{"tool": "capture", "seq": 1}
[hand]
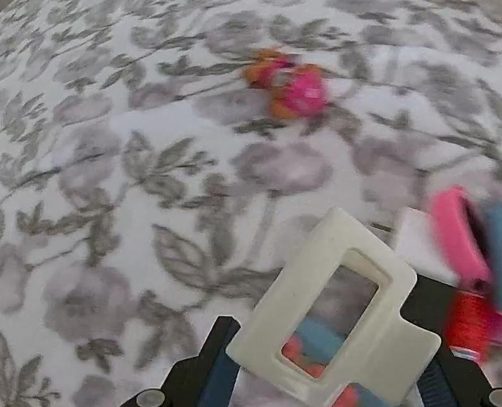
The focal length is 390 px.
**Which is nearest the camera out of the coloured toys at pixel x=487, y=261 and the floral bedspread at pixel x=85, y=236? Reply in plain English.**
The coloured toys are in front.

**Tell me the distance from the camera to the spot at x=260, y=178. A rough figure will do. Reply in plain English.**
11 inches from the camera.

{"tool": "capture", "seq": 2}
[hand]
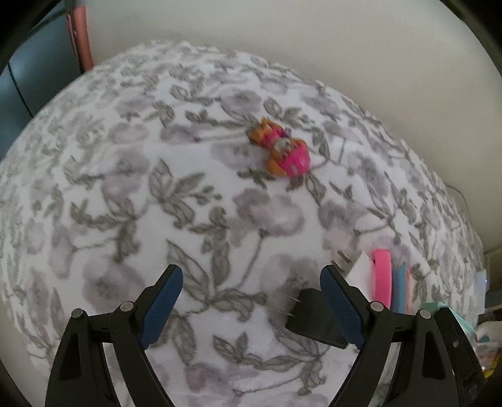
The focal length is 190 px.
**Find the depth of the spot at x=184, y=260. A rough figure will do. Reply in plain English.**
The camera is 6 inches from the spot at x=184, y=260.

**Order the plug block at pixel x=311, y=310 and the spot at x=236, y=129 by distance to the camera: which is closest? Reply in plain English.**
The plug block at pixel x=311, y=310, it seems.

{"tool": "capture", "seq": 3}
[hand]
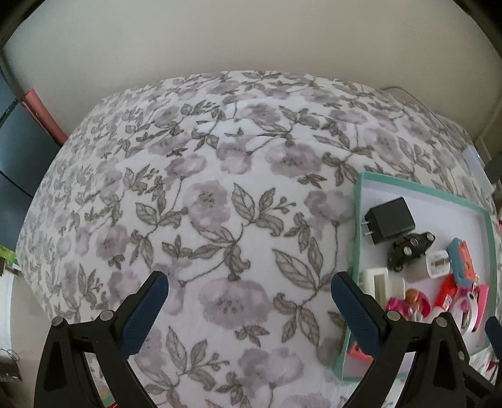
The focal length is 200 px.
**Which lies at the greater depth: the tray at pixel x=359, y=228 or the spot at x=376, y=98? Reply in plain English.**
The farther one is the spot at x=376, y=98.

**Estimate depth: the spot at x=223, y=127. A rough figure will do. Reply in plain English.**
Looks like 12 inches.

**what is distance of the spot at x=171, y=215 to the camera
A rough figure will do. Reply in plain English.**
10 inches.

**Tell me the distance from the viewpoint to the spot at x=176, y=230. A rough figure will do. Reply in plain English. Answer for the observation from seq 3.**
Approximately 10 inches.

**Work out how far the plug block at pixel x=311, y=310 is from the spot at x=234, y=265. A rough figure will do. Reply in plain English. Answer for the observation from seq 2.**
approx 3 inches

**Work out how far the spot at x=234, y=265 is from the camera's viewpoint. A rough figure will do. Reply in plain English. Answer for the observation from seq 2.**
I'd say 6 inches.

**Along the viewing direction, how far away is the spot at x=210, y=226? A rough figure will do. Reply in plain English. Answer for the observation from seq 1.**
Somewhere near 10 inches.

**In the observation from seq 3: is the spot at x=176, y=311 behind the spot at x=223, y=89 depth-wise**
Nope

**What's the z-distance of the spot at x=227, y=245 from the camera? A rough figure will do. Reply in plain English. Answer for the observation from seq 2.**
About 6 inches from the camera.

